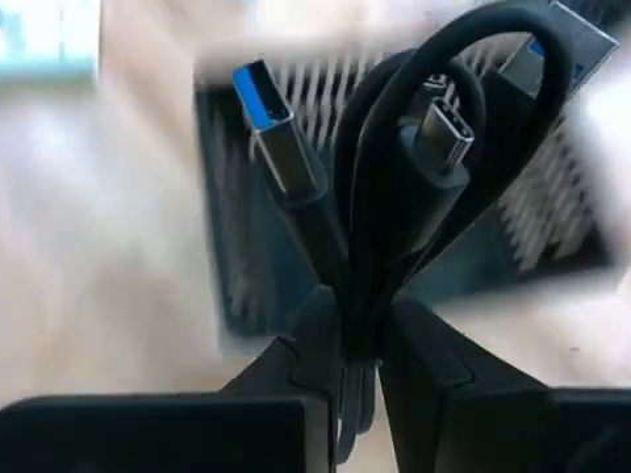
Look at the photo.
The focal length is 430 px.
- Camera-to-spot at 140,34 range? Roughly is fine.
- 242 mm.
- camera to the spot at 137,252 distance pls
Roughly is fine.
- 206 mm.
- Estimate how far the spot at 140,34 lies from the spot at 487,329 in the physical scene. Roughly is fine.
- 244 mm.
- The spot at 597,308 vs the spot at 426,337: how much deeper into the scene is the first? Roughly is fine.
- 136 mm.
- Of the spot at 13,248 and the spot at 401,91, which lies nearer to the camera?
- The spot at 401,91.
- The spot at 487,329 is how far from the camera? Roughly is fine.
- 206 mm.
- Not the pixel distance, the real one: how far is the spot at 137,252 from the spot at 13,248? Roughly is fine.
- 57 mm.
- Length of the straight line joining the spot at 401,91 and the spot at 426,337? Roughly is fine.
- 42 mm.
